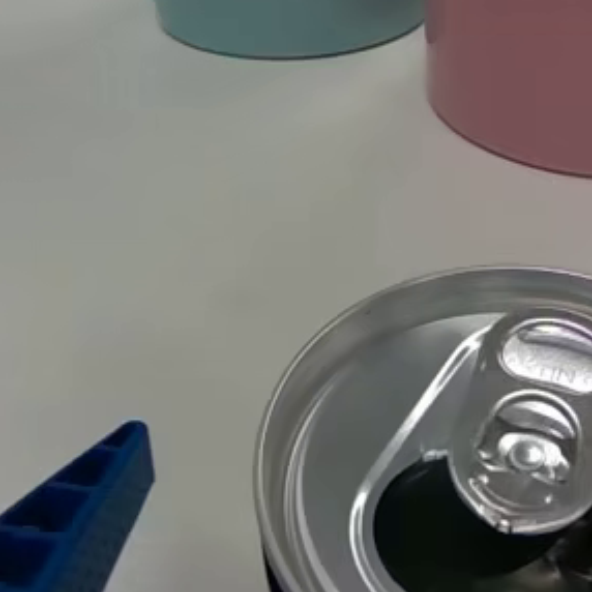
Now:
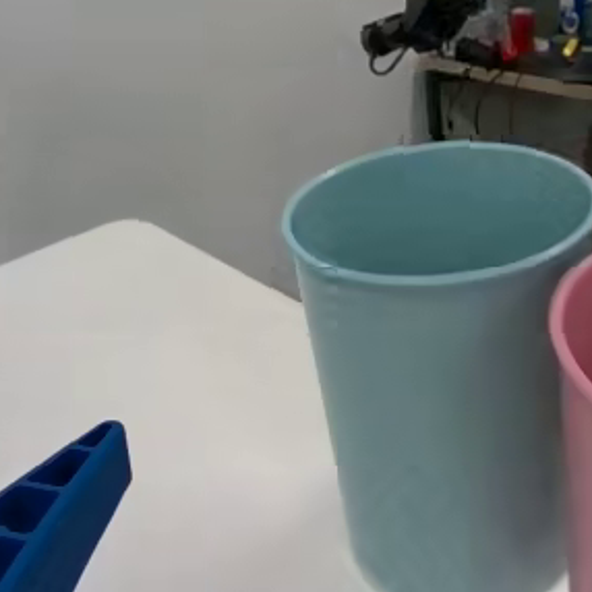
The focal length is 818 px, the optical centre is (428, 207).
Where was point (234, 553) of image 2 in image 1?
[15, 37]
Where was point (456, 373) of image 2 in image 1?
out of view
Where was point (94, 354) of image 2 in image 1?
out of view
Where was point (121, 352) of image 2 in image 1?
out of view
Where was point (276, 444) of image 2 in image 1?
out of view
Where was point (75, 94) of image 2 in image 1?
out of view
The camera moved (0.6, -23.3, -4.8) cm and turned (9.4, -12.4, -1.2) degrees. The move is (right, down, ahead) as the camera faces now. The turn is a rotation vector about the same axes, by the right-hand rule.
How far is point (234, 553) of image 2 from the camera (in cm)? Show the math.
Same point in image 1: (15, 37)
Lens distortion: too large to triangulate
Depth by eye ≈ 50.1 cm
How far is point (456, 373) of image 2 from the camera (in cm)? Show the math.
Same point in image 1: out of view, so can't triangulate
Depth by eye ≈ 37.2 cm
